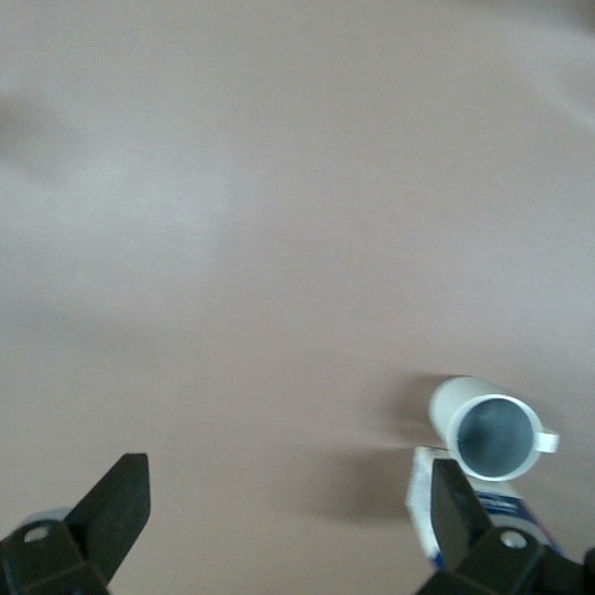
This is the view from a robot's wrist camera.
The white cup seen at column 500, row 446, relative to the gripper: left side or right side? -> right
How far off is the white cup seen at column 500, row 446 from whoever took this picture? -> approximately 49.1 centimeters
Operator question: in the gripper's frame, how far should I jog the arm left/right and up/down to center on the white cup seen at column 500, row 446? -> right: 19.3 centimeters, down: 11.4 centimeters
